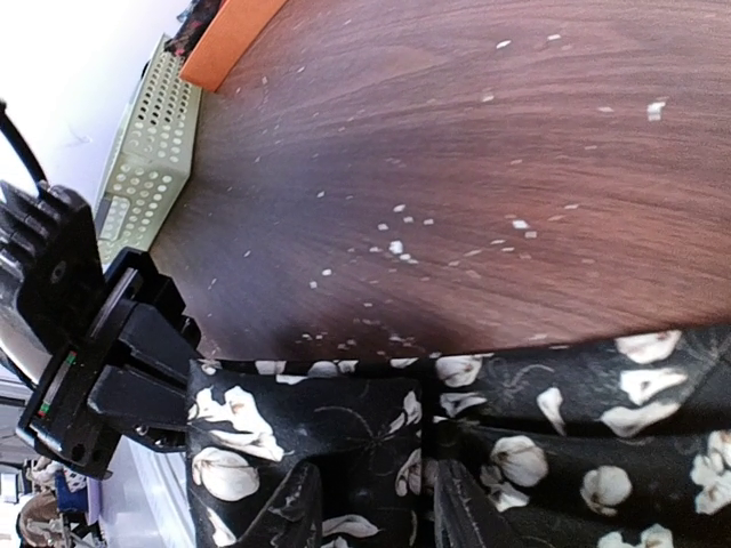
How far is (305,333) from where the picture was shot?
0.174 m

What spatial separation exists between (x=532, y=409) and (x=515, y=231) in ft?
0.172

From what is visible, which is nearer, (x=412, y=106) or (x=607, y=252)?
(x=607, y=252)

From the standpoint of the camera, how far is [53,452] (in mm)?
102

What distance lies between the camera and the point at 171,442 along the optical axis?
149 mm

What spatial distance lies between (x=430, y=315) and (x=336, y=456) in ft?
0.188

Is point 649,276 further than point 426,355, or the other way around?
point 426,355

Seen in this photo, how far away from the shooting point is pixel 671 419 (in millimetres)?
67

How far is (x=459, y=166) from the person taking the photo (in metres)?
0.132

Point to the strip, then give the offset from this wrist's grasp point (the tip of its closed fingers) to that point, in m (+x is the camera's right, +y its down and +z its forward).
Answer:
(617, 457), offset (0.057, -0.010, -0.020)

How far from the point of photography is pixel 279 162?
0.747 feet

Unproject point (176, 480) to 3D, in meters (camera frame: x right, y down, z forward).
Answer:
(-0.159, 0.170, 0.258)

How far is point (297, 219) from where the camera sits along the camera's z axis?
199 mm

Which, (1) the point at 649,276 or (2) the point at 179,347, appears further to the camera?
(2) the point at 179,347

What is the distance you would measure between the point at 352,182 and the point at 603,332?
12.3cm

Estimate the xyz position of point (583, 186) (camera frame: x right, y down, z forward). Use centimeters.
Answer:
(6.1, -2.4, 9.8)

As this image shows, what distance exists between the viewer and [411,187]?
5.74 inches

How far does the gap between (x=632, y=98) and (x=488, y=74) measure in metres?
0.057
